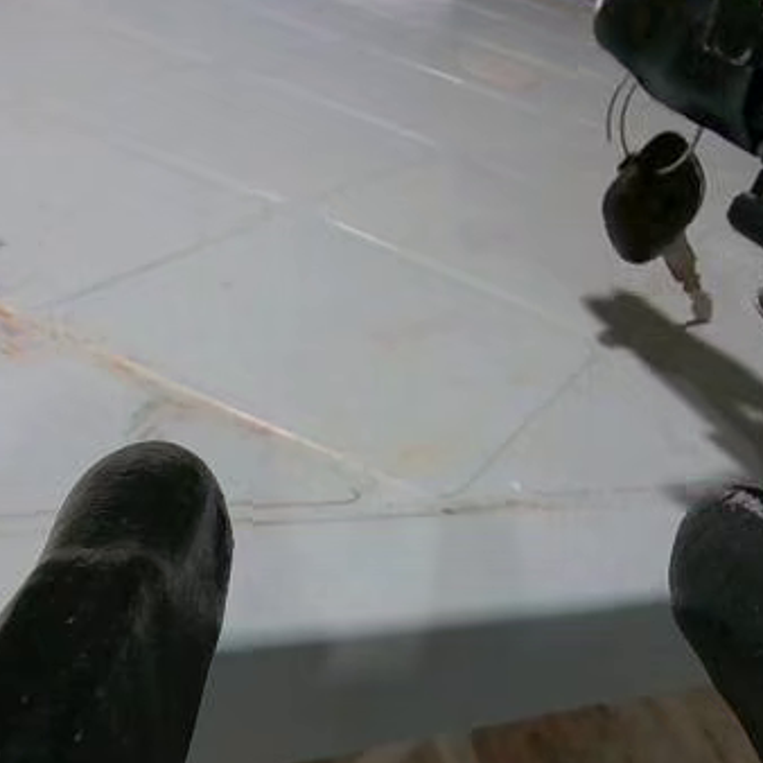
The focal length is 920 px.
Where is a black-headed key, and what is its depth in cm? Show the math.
Location: (655, 199)
Endpoints: (606, 229), (687, 226)
Span in pixels = √((687 − 606)² + (229 − 226)²) = 81 px
Actual span ≈ 2.3 cm
Depth = focal length × actual span / span in pixels = 920 × 2.3 / 81 = 26.1 cm
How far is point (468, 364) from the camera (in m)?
0.26
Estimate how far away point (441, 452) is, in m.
0.23
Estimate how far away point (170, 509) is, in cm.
8.8
